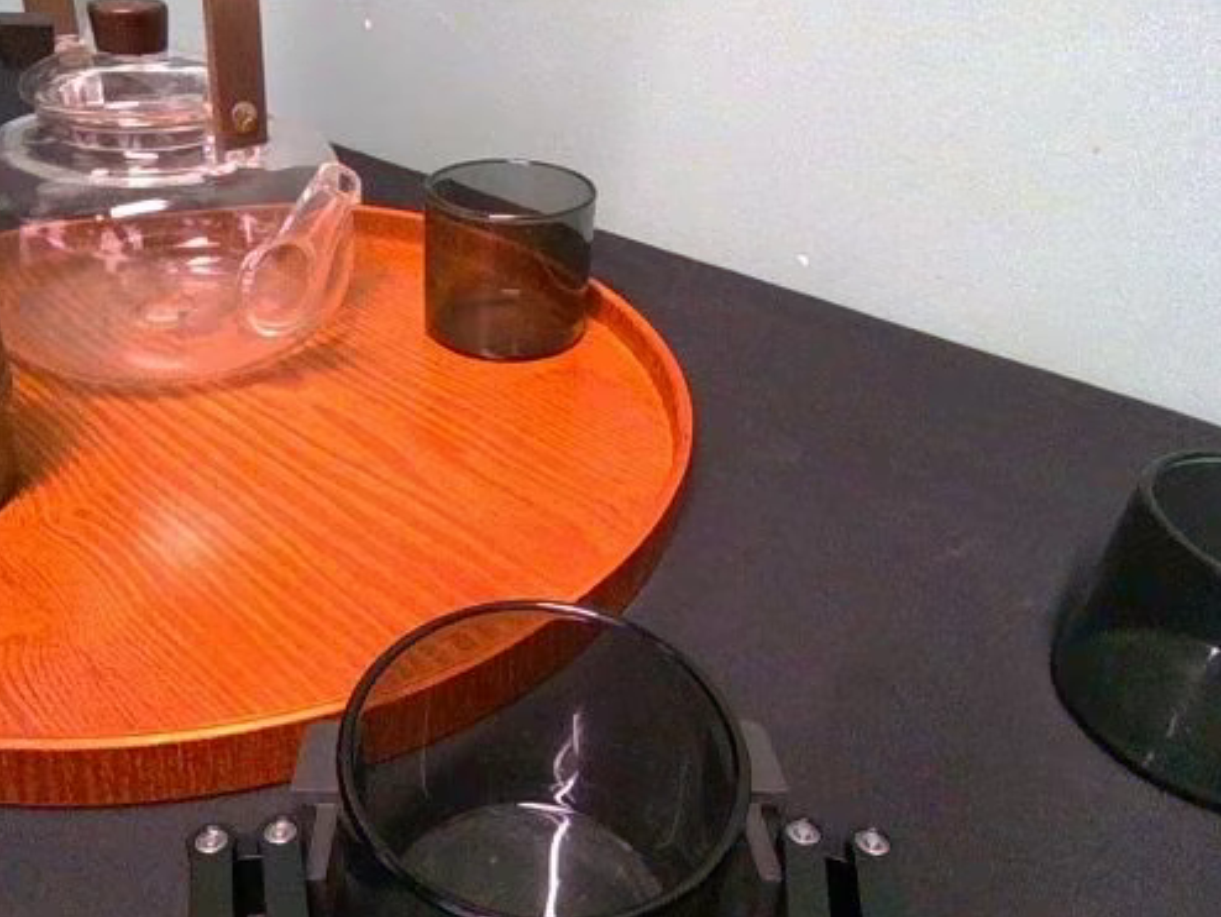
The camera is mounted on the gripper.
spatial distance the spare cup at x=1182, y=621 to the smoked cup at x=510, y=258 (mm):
234
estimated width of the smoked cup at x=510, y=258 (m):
0.064
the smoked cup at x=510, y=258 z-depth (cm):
35.8
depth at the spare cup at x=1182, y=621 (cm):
21.2
